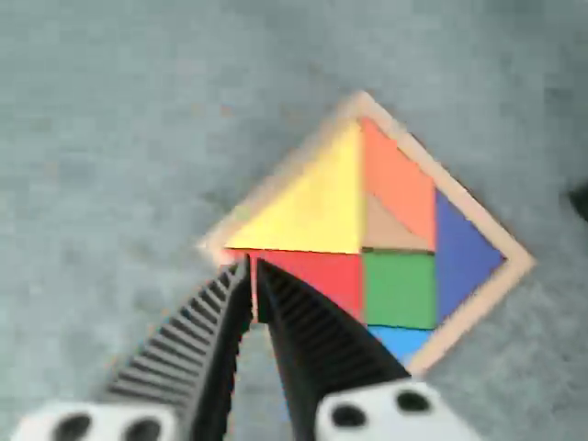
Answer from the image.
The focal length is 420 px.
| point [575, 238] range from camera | 214 mm |
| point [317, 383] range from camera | 81 mm |
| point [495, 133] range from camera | 217 mm |
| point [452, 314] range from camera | 203 mm |
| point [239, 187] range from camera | 214 mm |
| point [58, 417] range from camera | 69 mm |
